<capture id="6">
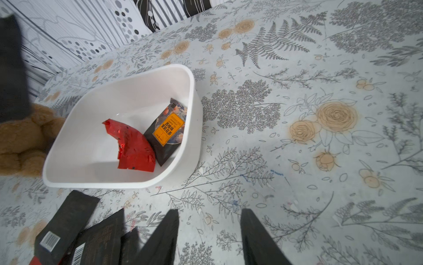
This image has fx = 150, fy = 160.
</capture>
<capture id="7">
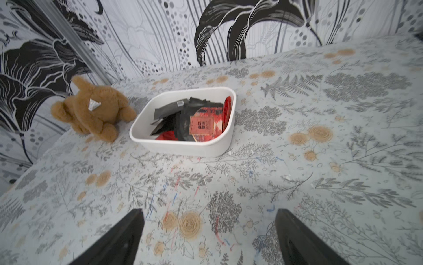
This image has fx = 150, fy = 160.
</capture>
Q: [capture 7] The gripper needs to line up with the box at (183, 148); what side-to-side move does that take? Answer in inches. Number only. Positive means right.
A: -2
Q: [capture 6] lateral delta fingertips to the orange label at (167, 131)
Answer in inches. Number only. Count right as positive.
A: -3
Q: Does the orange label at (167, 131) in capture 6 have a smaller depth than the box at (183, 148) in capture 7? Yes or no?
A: Yes
